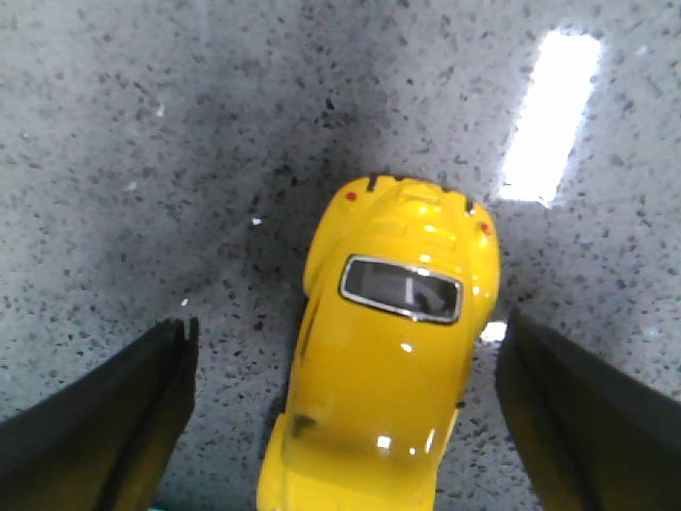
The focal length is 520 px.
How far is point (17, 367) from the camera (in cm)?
17.0
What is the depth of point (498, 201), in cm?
13.6
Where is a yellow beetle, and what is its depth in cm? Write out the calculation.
Pixel: (400, 282)
Endpoints: (298, 336), (468, 373)
Span in pixels = √((468 − 298)² + (373 − 336)²) = 174 px
True span ≈ 3.8 cm
Depth = focal length × true span / span in pixels = 520 × 3.8 / 174 = 11.4 cm
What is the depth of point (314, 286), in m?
0.122
